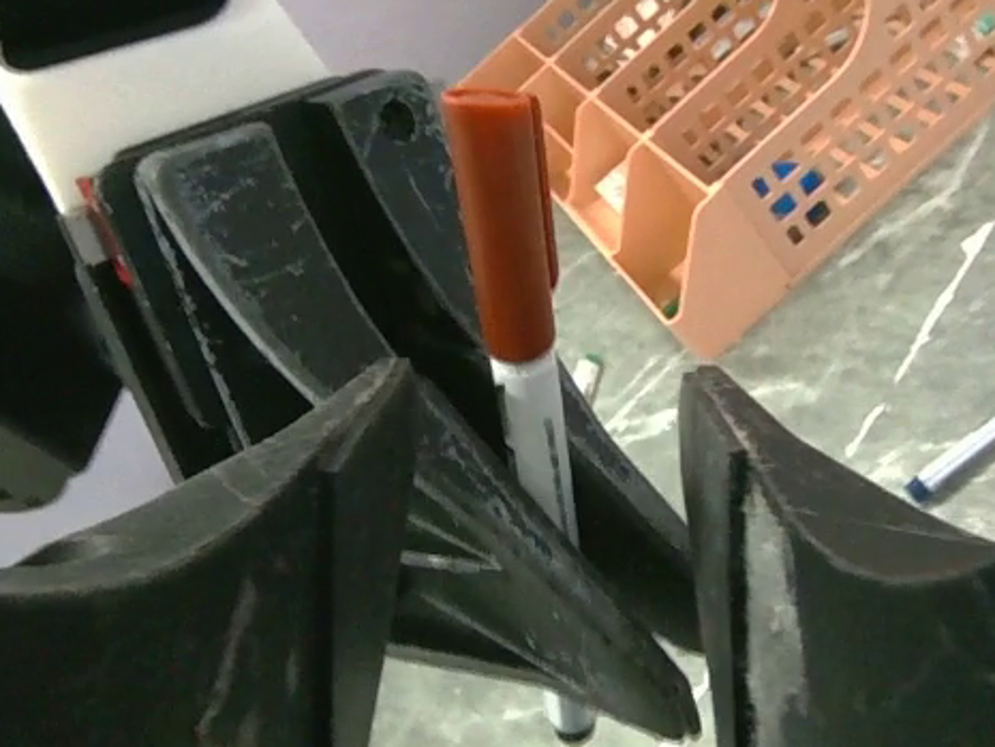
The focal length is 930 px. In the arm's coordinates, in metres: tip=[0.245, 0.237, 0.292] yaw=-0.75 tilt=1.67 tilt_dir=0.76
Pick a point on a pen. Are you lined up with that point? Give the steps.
Pen: at (491, 116)
Where the gripper would land if it went straight down: (550, 384)
Error right in the picture ≈ 0.021 m (as if seen from straight overhead; perspective puts the point's pixel left of the landing spot)
Error up in the picture ≈ 0.004 m
Picture right, in the arm's axes = (cos(yaw), sin(yaw)) = (cos(-0.75), sin(-0.75)) = (0.732, -0.682)
Picture up, in the arm's axes = (-sin(yaw), cos(yaw)) = (0.682, 0.732)
Move = error right × picture right + error up × picture up = 0.021 × (0.732, -0.682) + 0.004 × (0.682, 0.732) = (0.018, -0.011) m
Goal = tip + move = (0.245, 0.237) + (0.018, -0.011) = (0.263, 0.226) m
Length of the move = √(0.018² + (-0.011)²) = 0.021 m
Lined up (within 0.02 m)? 0.021 ≥ 0.02, so no
